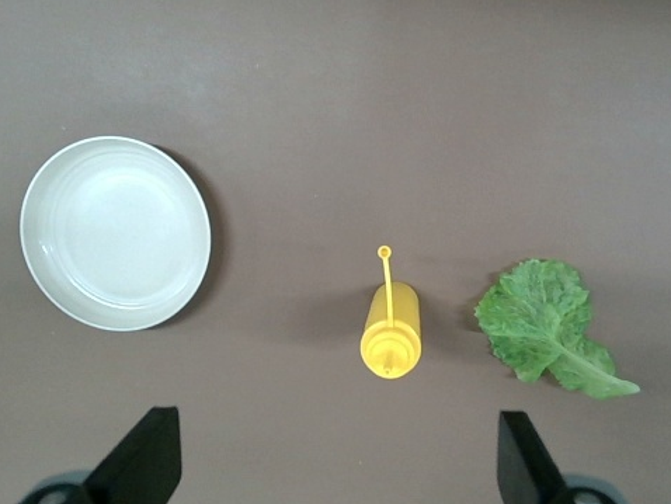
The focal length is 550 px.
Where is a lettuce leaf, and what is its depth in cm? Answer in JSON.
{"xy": [534, 315], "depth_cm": 53.8}
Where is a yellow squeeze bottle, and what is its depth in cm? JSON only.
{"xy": [390, 343], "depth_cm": 41.2}
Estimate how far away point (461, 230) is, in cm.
55.0
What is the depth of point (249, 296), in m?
0.57
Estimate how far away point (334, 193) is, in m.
0.55
